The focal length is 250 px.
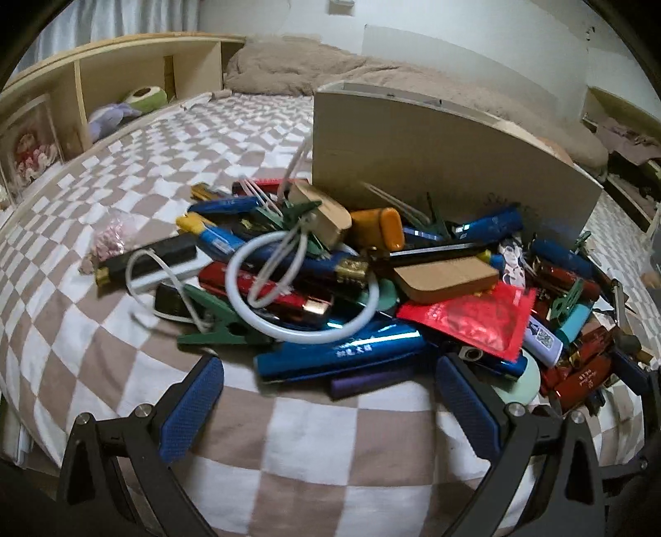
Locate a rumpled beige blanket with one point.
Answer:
[289, 66]

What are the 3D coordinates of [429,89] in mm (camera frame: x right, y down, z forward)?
(408, -773, 736)

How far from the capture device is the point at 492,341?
0.095m

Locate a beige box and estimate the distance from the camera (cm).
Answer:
[434, 165], 17.0 cm

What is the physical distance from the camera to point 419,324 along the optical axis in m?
0.117

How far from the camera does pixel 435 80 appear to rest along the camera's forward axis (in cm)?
74.3

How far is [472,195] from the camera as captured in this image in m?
0.180

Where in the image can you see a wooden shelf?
[124, 79]

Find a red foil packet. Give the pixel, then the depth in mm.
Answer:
(475,318), 107 mm

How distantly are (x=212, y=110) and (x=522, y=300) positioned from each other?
0.818 m

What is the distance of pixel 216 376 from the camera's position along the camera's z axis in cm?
10.0

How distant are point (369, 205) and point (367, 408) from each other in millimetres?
155

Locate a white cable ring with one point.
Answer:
[302, 289]

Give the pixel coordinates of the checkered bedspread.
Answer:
(103,331)

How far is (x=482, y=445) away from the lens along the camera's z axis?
0.198 feet

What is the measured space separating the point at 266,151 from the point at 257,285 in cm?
29.0

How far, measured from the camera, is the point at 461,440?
9.5 centimetres

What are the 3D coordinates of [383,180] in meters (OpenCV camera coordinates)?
(0.044, -0.081, 0.186)

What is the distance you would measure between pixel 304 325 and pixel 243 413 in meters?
0.053

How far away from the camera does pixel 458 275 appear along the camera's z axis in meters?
0.127

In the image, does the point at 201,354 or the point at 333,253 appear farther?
the point at 333,253

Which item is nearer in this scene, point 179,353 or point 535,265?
point 179,353

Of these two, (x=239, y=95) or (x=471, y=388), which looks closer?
(x=471, y=388)
